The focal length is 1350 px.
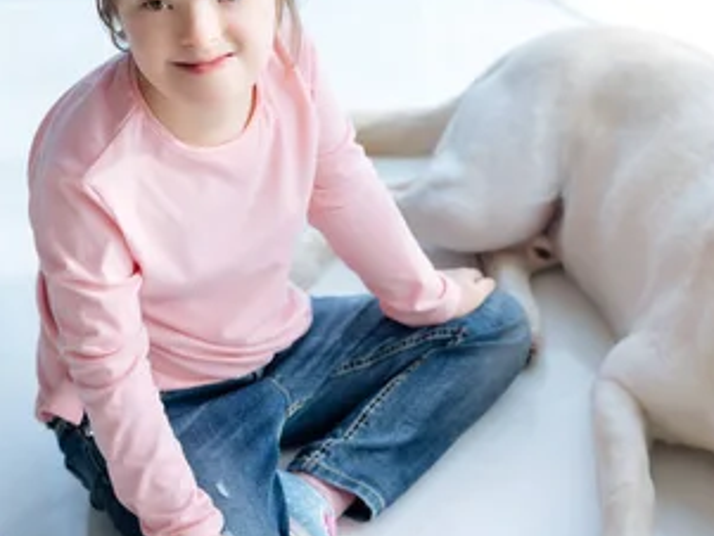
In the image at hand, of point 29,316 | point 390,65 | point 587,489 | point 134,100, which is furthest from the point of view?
point 390,65

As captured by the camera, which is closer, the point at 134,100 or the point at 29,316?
the point at 134,100

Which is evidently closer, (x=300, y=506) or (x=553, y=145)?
(x=300, y=506)

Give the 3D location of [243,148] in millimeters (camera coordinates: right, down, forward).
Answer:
(-126, -134, 1527)

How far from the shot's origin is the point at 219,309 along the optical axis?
1624 millimetres

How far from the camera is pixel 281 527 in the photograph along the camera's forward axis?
1.55 metres

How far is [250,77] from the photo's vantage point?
1.44 meters

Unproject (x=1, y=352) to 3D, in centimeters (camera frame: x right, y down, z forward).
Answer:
(-53, 13, 208)

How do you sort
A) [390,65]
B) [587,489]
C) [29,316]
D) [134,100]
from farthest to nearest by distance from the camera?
[390,65] → [29,316] → [587,489] → [134,100]

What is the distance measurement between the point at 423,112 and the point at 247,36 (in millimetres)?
1008

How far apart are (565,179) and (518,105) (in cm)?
13

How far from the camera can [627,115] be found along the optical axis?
1.95 meters

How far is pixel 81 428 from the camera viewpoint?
1.62 metres

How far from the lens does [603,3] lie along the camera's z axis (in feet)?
9.56

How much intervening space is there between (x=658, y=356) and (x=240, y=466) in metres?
0.56

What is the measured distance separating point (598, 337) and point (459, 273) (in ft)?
0.87

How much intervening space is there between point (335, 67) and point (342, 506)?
1.43 meters

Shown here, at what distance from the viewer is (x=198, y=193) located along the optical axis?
1502 mm

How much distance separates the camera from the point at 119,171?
56.3 inches

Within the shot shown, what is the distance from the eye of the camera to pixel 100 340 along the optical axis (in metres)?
1.42

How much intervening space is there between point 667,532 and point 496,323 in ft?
1.23

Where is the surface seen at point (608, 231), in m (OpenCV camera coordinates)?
(0.36, -0.05, 1.91)

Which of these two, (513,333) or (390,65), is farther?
(390,65)
